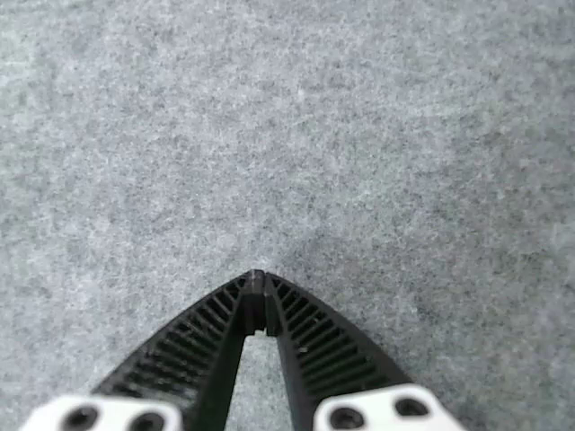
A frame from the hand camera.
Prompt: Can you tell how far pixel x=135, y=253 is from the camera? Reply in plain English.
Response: Approximately 5.7 inches.

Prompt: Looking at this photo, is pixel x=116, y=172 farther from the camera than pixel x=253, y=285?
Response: yes

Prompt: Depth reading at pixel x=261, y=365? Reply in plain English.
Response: Around 5.2 inches.

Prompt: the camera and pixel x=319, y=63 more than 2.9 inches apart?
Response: yes

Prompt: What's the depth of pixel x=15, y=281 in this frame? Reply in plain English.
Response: It's roughly 6.0 inches from the lens.

